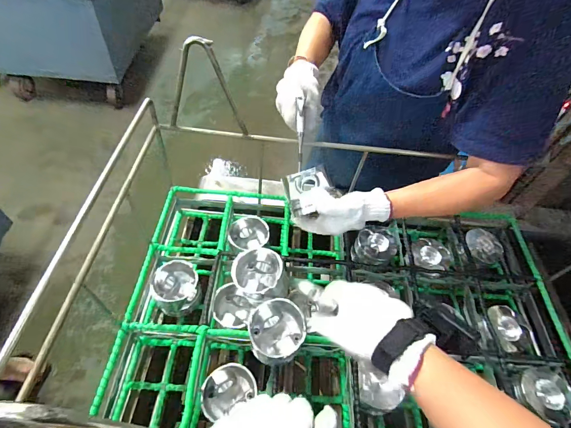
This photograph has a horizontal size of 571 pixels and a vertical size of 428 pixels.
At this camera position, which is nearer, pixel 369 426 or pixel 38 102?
pixel 369 426

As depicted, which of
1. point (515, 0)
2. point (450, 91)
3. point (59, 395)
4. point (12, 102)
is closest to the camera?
point (515, 0)

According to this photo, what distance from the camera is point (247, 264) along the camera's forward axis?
62.1 cm

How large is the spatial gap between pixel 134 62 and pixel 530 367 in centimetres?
239.8

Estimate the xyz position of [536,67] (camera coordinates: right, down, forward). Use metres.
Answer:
(0.346, -0.203, 0.453)

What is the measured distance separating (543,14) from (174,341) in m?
0.777

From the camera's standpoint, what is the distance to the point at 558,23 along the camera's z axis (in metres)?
0.422

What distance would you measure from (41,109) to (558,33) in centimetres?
255.9

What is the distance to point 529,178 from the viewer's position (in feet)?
3.075

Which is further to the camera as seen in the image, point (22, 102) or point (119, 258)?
point (22, 102)

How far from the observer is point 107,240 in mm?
1436

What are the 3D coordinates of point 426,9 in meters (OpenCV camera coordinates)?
(0.226, -0.327, 0.526)

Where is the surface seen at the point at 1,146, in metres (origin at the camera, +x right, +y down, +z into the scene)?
(-1.846, -0.439, 2.134)

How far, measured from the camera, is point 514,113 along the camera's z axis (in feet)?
1.631

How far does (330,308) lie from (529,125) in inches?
16.20

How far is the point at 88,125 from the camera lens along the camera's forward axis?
6.930 feet

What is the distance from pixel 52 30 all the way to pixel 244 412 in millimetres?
2176

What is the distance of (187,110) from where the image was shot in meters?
2.141

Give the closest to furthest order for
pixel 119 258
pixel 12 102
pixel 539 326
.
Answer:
1. pixel 539 326
2. pixel 119 258
3. pixel 12 102

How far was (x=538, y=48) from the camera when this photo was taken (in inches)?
17.43

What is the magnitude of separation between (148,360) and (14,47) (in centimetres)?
206.9

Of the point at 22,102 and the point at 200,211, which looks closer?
the point at 200,211

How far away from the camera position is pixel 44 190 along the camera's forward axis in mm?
2231
